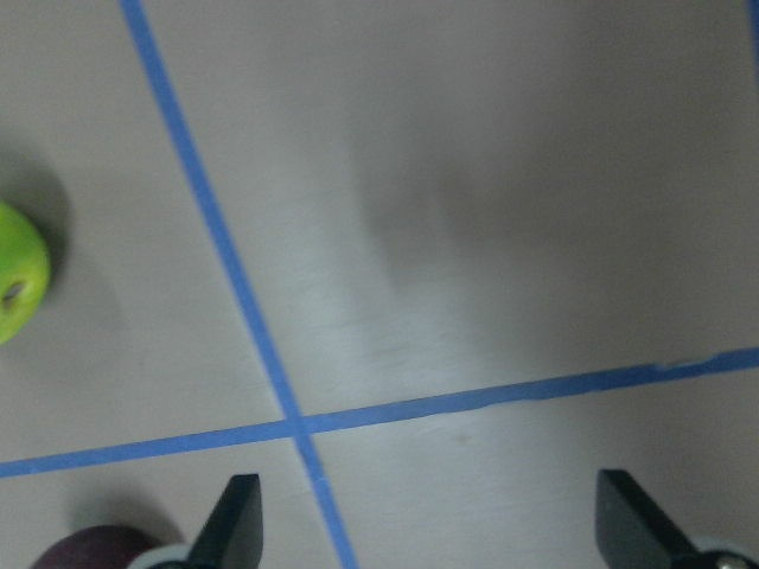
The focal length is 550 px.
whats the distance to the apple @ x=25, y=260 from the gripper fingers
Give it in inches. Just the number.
8.6
